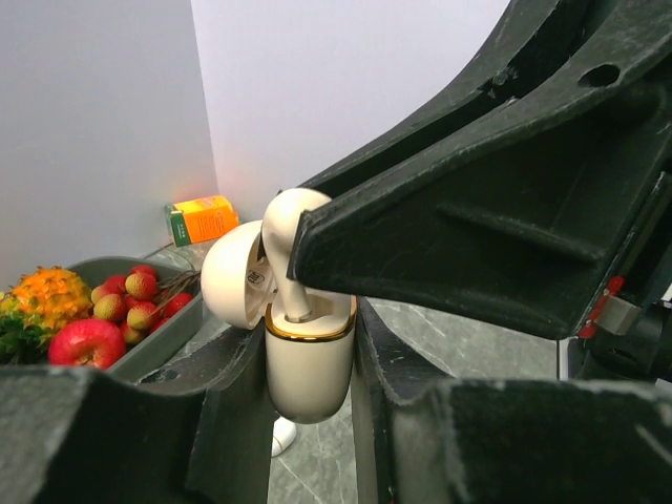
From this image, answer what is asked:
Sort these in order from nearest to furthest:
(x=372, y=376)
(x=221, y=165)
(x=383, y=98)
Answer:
(x=372, y=376) → (x=383, y=98) → (x=221, y=165)

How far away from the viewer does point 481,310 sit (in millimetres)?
105

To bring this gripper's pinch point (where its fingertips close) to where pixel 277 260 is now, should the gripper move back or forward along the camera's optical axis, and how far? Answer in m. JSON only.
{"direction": "back", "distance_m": 0.054}

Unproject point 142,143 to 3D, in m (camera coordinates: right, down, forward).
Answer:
(-0.358, -0.207, 0.761)

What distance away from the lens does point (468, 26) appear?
1.948 ft

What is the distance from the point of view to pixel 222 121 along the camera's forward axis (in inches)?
33.76

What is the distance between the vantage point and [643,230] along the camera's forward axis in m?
0.11

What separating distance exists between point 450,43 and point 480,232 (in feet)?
2.02

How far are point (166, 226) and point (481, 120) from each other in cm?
84.9

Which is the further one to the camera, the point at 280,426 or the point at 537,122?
the point at 280,426

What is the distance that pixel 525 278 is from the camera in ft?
0.37

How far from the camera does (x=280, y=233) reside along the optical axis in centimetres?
8.8

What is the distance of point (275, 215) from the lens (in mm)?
88

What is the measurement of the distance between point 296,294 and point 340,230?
0.02 metres

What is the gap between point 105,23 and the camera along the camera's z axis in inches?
25.64

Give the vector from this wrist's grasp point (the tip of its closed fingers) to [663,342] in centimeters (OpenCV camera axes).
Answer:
(28.8, 5.8, 20.0)

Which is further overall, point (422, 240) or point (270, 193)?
point (270, 193)

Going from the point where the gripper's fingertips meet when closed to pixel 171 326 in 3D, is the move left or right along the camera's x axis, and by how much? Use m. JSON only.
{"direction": "left", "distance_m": 0.194}

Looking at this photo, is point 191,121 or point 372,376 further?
point 191,121

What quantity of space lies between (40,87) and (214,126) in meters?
0.33

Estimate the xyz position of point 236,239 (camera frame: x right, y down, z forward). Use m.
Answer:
(-0.024, -0.004, 0.102)

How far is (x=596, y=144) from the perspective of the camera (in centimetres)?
10.6

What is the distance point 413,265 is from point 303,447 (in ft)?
1.22

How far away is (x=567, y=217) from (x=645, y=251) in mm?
27

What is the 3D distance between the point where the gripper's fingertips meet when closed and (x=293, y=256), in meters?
0.07

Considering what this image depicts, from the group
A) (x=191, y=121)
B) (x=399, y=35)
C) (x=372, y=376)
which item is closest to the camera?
(x=372, y=376)

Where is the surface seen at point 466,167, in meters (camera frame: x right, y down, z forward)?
(0.030, -0.020, 0.093)
